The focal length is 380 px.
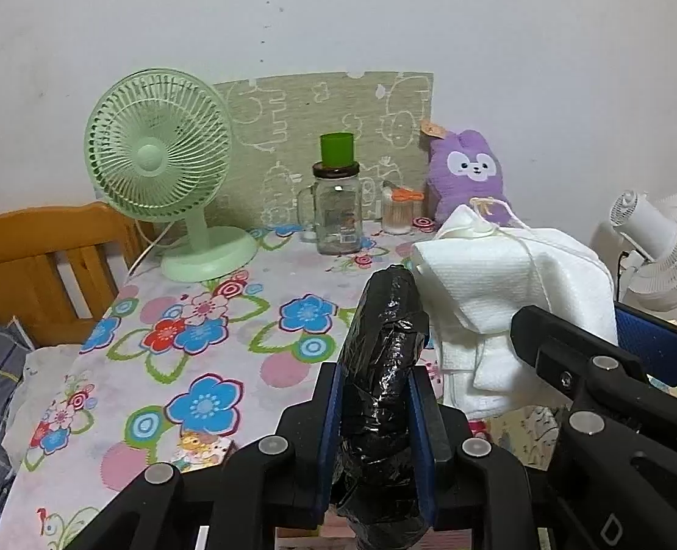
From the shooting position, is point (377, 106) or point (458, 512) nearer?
point (458, 512)

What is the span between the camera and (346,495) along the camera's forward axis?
91mm

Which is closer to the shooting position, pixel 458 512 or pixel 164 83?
pixel 458 512

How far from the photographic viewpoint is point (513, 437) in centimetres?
22.7

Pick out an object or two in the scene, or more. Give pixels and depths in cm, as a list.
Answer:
- crumpled black plastic bag (381, 401): 10.5 cm

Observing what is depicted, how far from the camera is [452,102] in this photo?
611 millimetres

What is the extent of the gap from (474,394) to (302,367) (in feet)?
0.879

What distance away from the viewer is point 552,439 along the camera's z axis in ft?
0.579

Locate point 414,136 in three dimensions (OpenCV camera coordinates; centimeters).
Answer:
(13.5, -25.3, 64.2)

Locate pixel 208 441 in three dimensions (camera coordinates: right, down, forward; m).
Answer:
(-0.109, 0.136, 0.276)

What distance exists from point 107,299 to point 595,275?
87.3cm

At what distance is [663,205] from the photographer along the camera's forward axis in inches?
23.80

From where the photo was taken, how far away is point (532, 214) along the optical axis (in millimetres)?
728

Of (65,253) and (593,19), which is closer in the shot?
(593,19)

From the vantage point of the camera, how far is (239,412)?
0.334 m

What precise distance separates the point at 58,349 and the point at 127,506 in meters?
0.694

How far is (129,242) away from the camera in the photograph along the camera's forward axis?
2.166 feet

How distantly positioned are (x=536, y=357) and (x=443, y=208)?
521 millimetres
